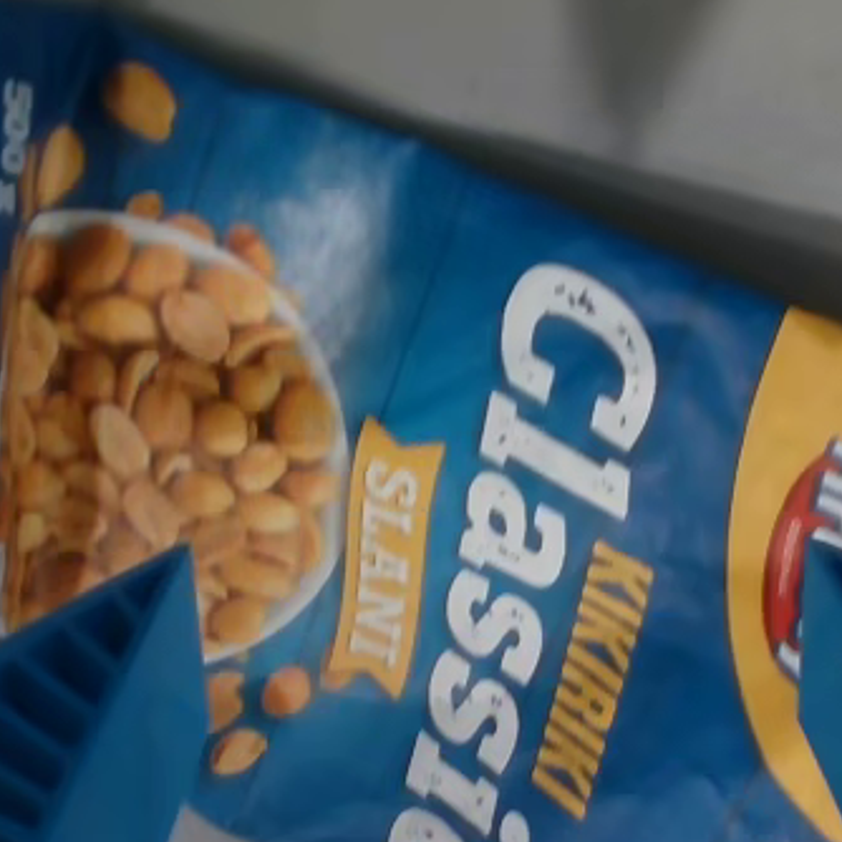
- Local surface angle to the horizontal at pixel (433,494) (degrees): 10
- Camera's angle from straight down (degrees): 17
